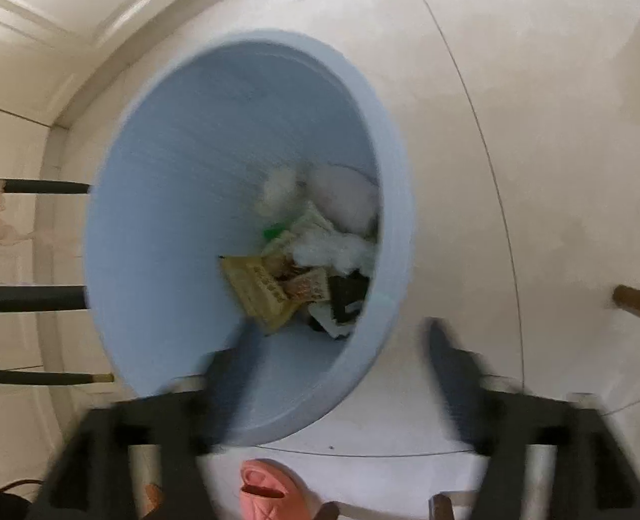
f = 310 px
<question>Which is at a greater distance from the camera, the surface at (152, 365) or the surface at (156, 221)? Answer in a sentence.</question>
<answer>The surface at (156, 221), it's more distant.</answer>
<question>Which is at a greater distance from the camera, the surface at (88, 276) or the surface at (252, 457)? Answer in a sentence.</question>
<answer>The surface at (252, 457), it's more distant.</answer>
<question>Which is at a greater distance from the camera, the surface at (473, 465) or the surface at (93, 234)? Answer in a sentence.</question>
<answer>The surface at (473, 465), it's more distant.</answer>
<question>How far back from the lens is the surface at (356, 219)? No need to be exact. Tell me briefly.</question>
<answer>34 centimeters, roughly.</answer>
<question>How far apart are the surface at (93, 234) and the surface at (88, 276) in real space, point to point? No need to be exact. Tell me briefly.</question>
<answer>Around 4 centimeters, point to point.</answer>
